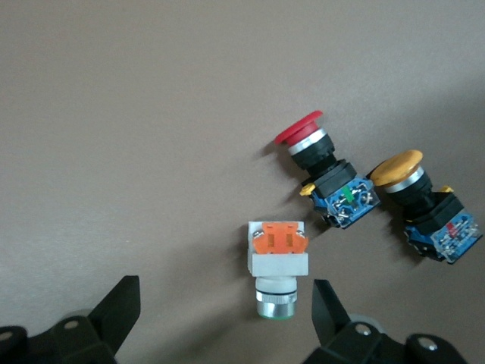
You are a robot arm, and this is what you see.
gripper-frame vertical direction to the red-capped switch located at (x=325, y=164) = up
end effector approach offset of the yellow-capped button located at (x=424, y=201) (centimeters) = 3.8
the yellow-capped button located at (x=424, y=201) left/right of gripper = right
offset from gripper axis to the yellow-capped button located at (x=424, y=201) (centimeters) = right 13.2, up 4.8
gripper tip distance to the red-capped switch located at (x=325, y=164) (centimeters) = 10.4
